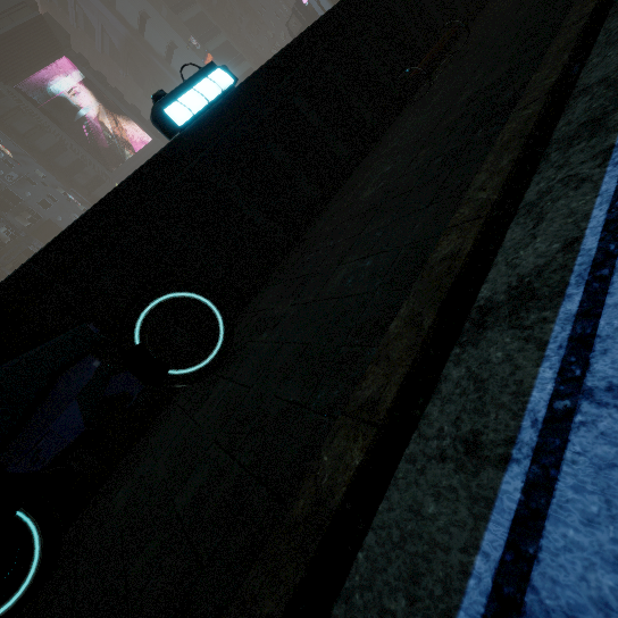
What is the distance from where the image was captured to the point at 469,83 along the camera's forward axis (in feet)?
13.5

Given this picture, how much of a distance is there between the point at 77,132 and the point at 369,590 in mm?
84278

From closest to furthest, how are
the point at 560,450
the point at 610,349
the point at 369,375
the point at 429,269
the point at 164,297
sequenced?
the point at 560,450 → the point at 610,349 → the point at 369,375 → the point at 429,269 → the point at 164,297

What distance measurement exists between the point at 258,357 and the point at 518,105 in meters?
2.80

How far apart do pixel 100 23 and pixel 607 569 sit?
9867 cm

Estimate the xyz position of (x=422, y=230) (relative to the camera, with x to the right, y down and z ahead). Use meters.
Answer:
(0.77, -0.54, 2.39)

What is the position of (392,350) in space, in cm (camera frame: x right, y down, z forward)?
(40, 19, 170)

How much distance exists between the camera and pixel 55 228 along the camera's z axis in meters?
53.3

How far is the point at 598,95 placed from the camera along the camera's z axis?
1.87m

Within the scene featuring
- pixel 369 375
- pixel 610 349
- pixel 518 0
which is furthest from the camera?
pixel 518 0

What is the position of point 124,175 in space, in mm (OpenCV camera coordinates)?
(-26070, -19202, 52272)

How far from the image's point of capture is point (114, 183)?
175 ft

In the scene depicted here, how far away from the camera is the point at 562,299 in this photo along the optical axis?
1.20 meters

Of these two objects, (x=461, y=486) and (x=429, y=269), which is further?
(x=429, y=269)

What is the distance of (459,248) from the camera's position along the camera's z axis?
187 cm

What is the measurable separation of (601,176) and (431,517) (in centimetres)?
151

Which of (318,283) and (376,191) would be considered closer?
(318,283)

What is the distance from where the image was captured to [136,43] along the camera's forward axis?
69.1m

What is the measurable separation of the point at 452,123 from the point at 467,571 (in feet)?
12.5

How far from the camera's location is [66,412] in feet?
10.4

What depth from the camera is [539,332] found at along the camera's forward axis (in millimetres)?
1191

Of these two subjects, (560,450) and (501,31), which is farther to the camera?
(501,31)

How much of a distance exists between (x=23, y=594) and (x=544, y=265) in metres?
4.03
